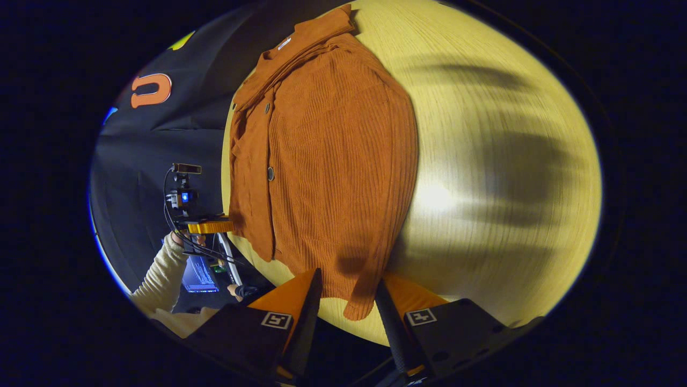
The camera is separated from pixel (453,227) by 10 cm.
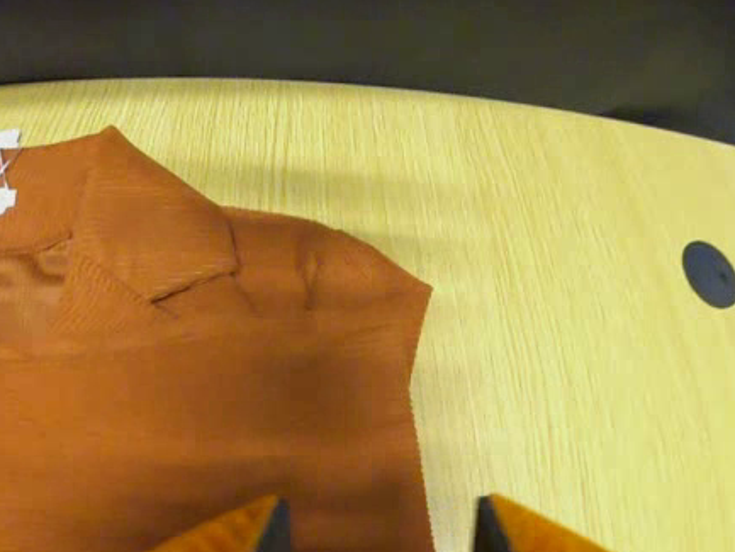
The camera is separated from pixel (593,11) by 28 cm.
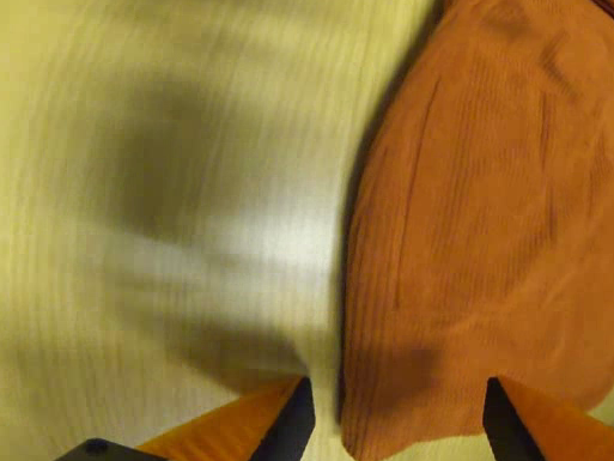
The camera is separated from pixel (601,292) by 21 cm.
